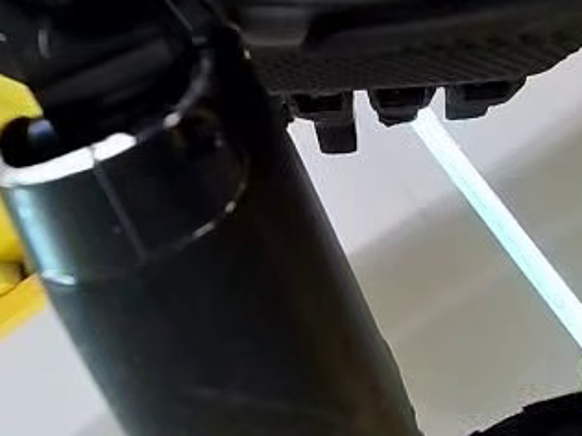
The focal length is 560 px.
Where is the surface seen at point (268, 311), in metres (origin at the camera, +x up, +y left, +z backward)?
(-0.010, 0.002, -0.059)

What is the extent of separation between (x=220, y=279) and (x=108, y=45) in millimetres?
25

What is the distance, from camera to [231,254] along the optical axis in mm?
58

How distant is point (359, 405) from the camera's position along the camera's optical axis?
0.063m

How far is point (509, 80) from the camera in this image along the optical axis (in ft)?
0.278

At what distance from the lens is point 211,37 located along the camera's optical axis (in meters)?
0.057

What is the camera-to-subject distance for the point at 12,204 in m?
0.056

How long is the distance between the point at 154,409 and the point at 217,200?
0.076 feet

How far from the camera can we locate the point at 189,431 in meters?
0.060

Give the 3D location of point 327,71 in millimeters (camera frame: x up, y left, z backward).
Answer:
(19, -5, -73)

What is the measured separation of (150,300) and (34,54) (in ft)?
0.085

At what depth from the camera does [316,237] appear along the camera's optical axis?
0.209 feet

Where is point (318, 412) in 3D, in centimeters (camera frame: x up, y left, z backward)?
(-2.2, -0.3, -6.1)

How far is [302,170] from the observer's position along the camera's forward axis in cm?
6.5

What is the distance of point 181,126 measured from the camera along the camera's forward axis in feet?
0.176
